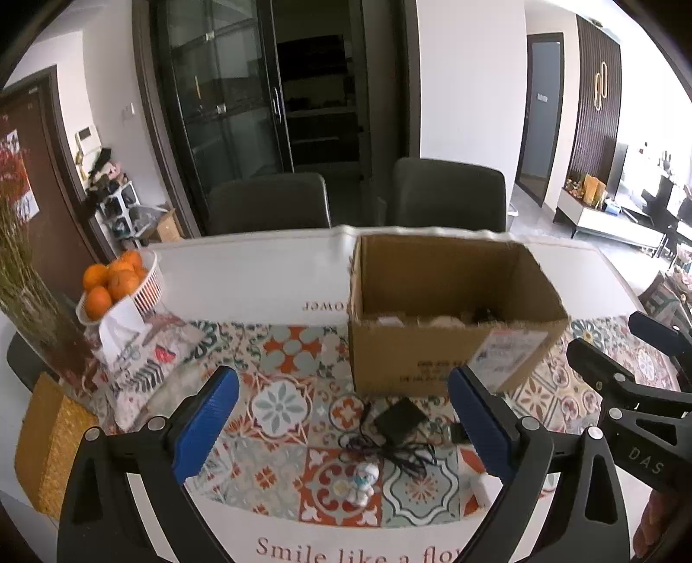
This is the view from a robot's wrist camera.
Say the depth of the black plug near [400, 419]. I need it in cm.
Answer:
28.3 cm
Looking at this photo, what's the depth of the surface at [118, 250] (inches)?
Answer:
58.8 in
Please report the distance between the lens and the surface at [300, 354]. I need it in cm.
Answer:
39.2 cm
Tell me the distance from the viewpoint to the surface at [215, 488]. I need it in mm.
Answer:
245 mm
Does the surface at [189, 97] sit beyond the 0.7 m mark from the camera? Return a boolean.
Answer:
true
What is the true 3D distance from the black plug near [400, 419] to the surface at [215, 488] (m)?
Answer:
0.255 m
